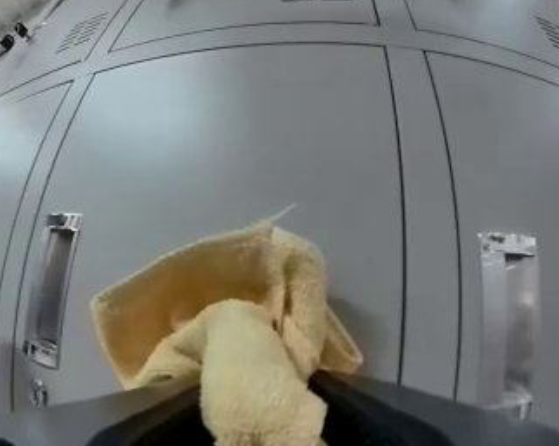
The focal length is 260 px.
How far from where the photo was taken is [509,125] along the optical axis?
142 mm

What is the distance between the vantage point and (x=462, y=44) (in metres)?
0.170

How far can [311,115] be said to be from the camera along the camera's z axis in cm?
15.7

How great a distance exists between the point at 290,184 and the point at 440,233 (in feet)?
0.278

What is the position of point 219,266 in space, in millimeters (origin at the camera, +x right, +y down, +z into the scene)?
(-25, 18, 106)

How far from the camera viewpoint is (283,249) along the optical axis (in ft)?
0.340

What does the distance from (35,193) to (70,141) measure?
52 mm

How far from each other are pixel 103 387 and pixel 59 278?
0.256 feet

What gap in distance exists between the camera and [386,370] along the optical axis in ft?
0.357

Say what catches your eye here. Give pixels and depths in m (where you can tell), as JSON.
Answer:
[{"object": "cloth", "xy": [243, 393]}, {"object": "door", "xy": [243, 167], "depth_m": 0.151}]

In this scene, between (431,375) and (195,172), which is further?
(195,172)

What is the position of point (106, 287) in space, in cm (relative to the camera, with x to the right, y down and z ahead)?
(-10.3, 3.7, 13.7)

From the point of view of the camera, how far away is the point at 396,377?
107mm

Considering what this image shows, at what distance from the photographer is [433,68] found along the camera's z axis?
0.533ft

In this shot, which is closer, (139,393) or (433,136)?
(139,393)

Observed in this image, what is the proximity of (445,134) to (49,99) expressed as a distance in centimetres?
35.3

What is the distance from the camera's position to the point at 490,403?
9.5 centimetres

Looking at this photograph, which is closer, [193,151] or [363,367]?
[363,367]
